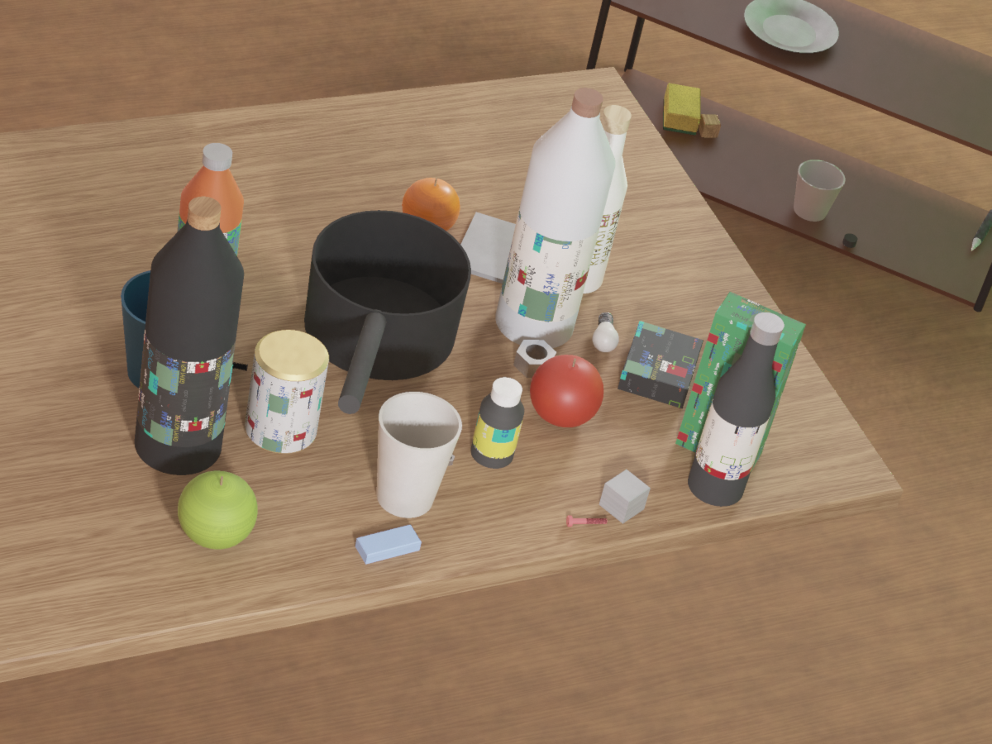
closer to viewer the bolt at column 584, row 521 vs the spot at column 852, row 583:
The bolt at column 584, row 521.
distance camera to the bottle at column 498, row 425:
2.5 m.
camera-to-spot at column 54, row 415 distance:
2.5 m.
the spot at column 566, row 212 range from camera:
2.5 m.
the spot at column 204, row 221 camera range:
2.2 m.
